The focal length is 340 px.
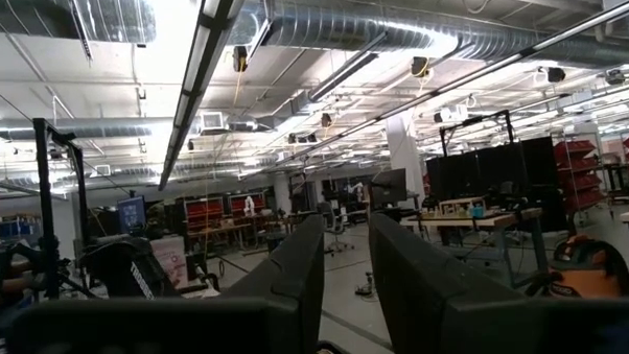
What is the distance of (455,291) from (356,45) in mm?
3435

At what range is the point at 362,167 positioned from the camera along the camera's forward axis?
19.293ft

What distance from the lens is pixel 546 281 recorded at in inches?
109.56

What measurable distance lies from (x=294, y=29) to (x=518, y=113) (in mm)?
4247

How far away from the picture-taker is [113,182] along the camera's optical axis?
214.18 inches

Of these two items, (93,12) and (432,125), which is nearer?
(93,12)

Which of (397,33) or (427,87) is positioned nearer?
(397,33)

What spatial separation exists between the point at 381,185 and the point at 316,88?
5.617 feet

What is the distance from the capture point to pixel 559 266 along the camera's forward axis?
2.75 metres

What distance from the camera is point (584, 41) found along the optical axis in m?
4.16

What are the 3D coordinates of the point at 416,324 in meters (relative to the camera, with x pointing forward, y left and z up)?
(0.073, -0.022, -0.032)

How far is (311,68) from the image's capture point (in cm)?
447.5

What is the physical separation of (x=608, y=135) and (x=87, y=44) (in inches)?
267.52

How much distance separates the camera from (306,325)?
0.07 metres

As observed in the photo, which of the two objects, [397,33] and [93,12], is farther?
[397,33]

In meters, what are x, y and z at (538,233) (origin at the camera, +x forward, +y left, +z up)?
(3.263, -2.165, -0.544)

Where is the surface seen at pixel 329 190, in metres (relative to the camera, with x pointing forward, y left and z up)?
(5.816, -0.258, -0.230)

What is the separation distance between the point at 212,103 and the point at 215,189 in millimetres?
1549

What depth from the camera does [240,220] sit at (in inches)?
227.40

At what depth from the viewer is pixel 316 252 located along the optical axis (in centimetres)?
7.9

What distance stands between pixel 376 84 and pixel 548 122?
2826mm

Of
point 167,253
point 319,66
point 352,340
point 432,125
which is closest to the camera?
point 167,253

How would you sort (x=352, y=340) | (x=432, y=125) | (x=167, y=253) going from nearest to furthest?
1. (x=167, y=253)
2. (x=352, y=340)
3. (x=432, y=125)
